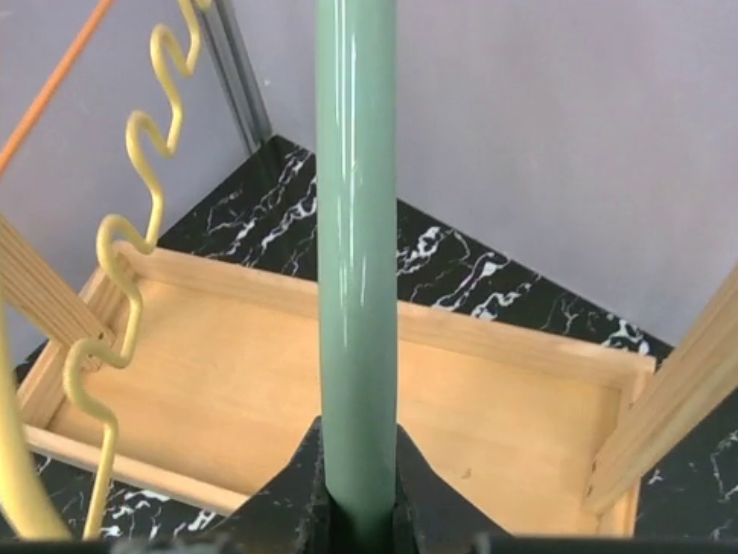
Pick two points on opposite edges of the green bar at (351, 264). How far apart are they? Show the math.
True size ≈ 1.1 cm
Endpoints: (320, 264), (395, 264)
Size in the image = 395 - 320 = 75 px
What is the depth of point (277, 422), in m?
0.585
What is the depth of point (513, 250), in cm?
65.3
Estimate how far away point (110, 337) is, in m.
0.641
